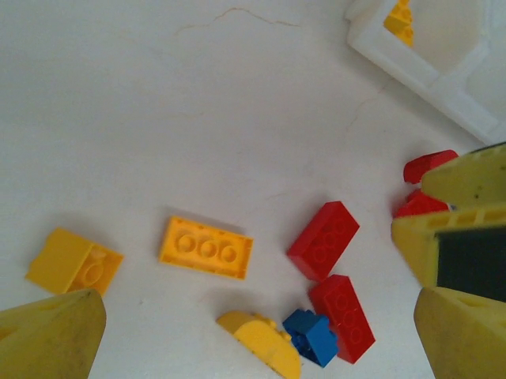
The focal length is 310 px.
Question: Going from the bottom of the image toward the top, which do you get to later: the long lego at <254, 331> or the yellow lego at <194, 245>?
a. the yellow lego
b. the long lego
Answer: a

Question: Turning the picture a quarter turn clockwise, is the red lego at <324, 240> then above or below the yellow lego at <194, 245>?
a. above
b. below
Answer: b

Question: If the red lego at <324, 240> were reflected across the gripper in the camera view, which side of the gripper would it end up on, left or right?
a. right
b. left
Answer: b

